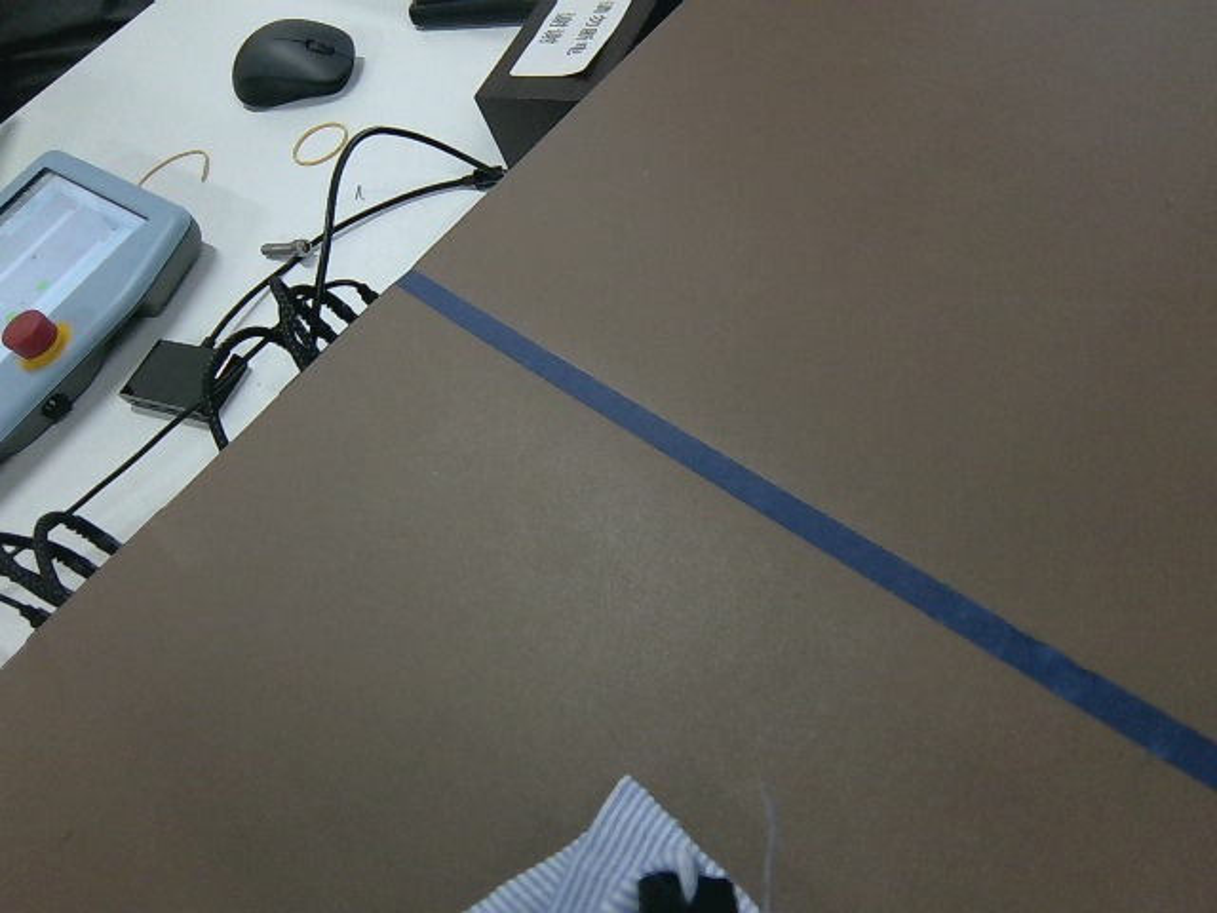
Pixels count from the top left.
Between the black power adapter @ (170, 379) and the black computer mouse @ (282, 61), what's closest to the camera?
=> the black power adapter
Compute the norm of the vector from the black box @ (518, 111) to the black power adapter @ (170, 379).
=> 261 millimeters
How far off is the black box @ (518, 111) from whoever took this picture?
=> 485 millimeters
